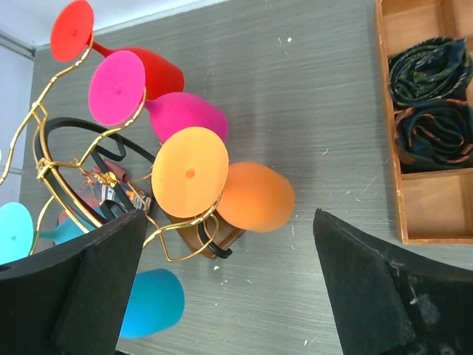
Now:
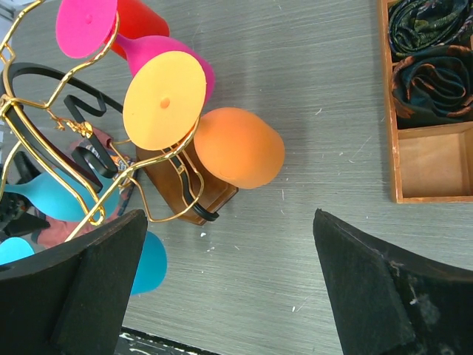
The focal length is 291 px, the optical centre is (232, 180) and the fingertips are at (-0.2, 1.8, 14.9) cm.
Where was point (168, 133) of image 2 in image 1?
[194, 202]
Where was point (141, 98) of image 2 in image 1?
[168, 167]
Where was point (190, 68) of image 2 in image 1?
[213, 143]
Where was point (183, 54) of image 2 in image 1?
[206, 130]
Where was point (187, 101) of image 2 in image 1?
[210, 173]
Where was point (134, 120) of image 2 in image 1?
[161, 186]
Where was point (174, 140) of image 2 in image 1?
[199, 211]
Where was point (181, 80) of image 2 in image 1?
[205, 153]
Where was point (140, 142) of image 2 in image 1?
[168, 208]
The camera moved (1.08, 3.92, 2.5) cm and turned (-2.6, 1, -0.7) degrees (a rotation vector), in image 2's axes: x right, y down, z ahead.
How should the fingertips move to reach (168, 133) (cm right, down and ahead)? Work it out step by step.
Same point in image 1: (194, 202)
Lens distortion: small
Without the rotation = (194, 202) rotated by (2.6, -1, 0.7) degrees = (189, 188)
Shift in y = 188 - 133 = 55 px
Pixels from centre = 188 - 180 = 8 px
Depth = (focal length * move down - pixels from centre * move ahead) / shift = (291 * 3.92 - 8 * 2.5) / 55 = (1140.72 - 20) / 55 = 1120.72 / 55 = 20.4 cm
Right of the camera = (x - centre x) * depth / focal length = (168 - 232) * 20.4 / 291 = -4.5 cm
Down from the camera = (y - centre y) * depth / focal length = (133 - 180) * 20.4 / 291 = -3.3 cm
From the fingertips = (right, down, depth) - fingertips = (-4.5, -3.3, 20.4) - (-0.2, 1.8, 14.9) = (-4.3, -5.1, 5.5) cm
Would closing now pinch that exact spot? no
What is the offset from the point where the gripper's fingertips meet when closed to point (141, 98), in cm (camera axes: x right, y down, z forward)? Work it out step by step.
Same point in image 1: (168, 167)
Lens distortion: small
Without the rotation = (168, 167) rotated by (2.6, -1, 0.7) degrees = (163, 153)
Shift in y = 153 - 98 = 55 px
Pixels from centre = 153 - 180 = -27 px
Depth = (focal length * move down - pixels from centre * move ahead) / shift = (291 * 3.92 - (-27) * 2.5) / 55 = (1140.72 - (-67.5)) / 55 = 1208.22 / 55 = 22.0 cm
Right of the camera = (x - centre x) * depth / focal length = (141 - 232) * 22.0 / 291 = -6.9 cm
Down from the camera = (y - centre y) * depth / focal length = (98 - 180) * 22.0 / 291 = -6.2 cm
From the fingertips = (right, down, depth) - fingertips = (-6.9, -6.2, 22.0) - (-0.2, 1.8, 14.9) = (-6.7, -8.0, 7.1) cm
Would closing now pinch that exact spot? no
